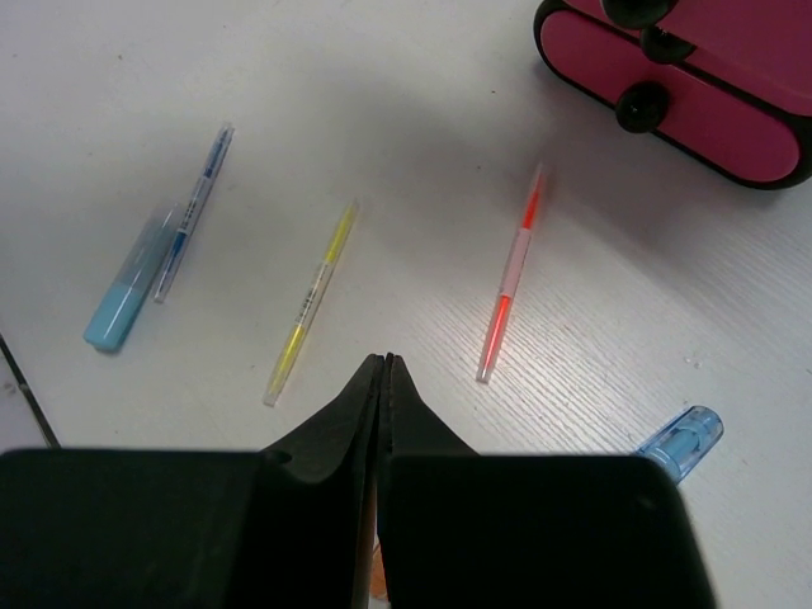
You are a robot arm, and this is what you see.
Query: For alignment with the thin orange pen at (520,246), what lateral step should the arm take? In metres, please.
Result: 0.079 metres right.
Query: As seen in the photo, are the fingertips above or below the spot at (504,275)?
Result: Below.
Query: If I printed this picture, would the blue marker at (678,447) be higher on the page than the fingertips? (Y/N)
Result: N.
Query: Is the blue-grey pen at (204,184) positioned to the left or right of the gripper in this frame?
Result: Left.
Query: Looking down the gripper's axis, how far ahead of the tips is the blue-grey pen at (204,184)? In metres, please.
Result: 0.238 metres.
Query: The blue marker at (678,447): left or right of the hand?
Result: Right.
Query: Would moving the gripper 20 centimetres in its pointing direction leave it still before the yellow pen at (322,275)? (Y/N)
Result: N.
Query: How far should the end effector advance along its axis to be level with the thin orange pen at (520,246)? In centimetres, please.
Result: 15.5 centimetres.
